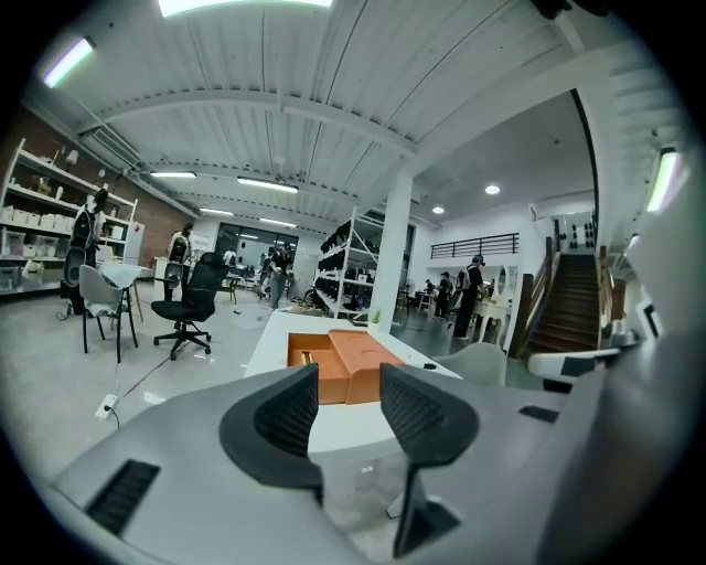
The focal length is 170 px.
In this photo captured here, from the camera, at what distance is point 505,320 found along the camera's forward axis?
2.36m

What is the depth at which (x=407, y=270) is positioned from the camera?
16.553 feet

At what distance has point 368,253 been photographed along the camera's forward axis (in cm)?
228.2

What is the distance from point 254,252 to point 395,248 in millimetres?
4299

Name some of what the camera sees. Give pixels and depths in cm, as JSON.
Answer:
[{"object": "box", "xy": [350, 369], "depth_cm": 31.1}]

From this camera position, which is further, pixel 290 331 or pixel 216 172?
pixel 216 172

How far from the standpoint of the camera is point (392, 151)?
205.1 centimetres

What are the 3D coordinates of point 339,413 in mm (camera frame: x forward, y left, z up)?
(272, 26, -249)

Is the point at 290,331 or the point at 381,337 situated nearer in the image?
the point at 290,331

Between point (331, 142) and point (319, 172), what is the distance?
0.89 meters

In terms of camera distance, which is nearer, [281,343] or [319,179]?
[281,343]

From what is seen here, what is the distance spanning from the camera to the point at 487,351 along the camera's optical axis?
30.96 inches

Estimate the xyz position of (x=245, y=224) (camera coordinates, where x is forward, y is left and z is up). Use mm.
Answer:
(4401, 3256, 1794)

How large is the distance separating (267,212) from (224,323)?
351.3 cm

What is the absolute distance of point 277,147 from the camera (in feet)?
7.17

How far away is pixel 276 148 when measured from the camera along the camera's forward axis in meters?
2.21

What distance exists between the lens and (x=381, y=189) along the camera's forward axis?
272.8cm

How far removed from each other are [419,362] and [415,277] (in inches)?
192.95
